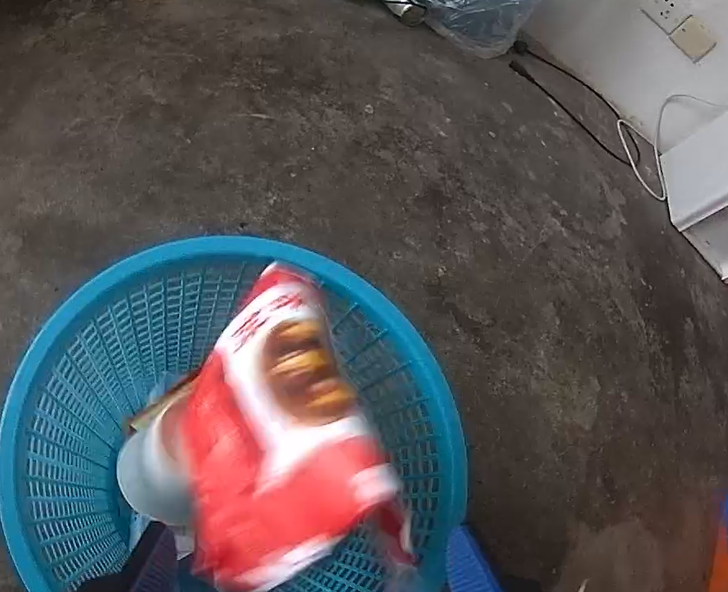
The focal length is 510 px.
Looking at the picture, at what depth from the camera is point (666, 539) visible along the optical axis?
25.25 inches

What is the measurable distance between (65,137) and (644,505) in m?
0.920

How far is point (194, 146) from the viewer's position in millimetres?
543

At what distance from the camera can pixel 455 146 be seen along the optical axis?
722 millimetres

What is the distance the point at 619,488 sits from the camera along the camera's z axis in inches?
24.53

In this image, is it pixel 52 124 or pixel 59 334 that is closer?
pixel 59 334

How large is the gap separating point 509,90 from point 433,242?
0.446 m

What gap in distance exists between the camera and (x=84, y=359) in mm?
244

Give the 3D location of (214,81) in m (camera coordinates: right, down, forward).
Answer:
(-0.180, -0.286, 0.595)

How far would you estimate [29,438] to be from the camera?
0.200 m

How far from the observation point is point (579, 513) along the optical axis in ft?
1.885

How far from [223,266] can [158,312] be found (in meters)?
0.048

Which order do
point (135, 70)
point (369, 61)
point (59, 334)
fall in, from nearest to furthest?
1. point (59, 334)
2. point (135, 70)
3. point (369, 61)

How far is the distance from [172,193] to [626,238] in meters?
0.771

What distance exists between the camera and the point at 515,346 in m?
0.619

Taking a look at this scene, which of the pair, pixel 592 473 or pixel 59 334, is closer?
pixel 59 334

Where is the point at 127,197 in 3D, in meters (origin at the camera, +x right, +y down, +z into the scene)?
(-0.242, -0.114, 0.487)

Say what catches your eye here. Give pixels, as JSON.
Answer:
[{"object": "blue mesh trash basket", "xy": [43, 432]}, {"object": "paper cup", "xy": [149, 480]}]
